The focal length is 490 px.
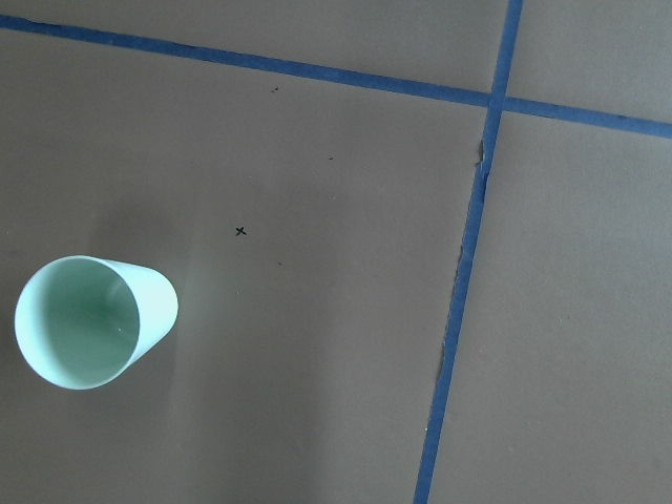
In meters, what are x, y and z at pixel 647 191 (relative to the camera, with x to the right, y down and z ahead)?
(0.221, -0.042, 0.346)

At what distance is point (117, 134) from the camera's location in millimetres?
360

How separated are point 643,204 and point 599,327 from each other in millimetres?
93

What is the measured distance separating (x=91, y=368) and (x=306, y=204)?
177 millimetres

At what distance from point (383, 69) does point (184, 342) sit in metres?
0.248

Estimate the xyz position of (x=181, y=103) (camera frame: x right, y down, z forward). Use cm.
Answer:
(-11.5, -10.9, 35.8)

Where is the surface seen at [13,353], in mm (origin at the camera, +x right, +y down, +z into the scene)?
(-245, 78, 365)

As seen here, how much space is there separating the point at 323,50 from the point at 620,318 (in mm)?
288

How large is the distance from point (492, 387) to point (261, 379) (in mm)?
169

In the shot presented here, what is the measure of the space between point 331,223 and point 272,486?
20.0cm

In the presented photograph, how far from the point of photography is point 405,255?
0.353m

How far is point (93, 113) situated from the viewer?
1.184ft

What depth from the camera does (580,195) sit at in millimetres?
348

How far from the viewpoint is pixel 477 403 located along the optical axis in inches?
13.88

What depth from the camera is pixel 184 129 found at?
1.175ft

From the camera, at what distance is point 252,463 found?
0.359m

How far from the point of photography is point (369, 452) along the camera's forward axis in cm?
35.6

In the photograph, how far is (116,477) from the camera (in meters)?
0.363
